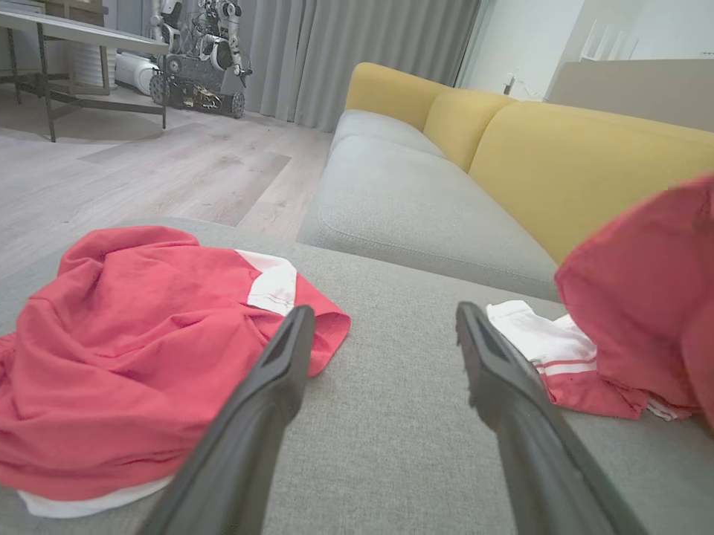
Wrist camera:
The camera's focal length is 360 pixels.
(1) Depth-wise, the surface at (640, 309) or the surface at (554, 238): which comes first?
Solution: the surface at (640, 309)
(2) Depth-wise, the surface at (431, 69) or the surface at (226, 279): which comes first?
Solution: the surface at (226, 279)
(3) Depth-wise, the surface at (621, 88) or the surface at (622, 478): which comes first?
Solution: the surface at (622, 478)
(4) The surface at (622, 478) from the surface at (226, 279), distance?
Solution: approx. 349 mm
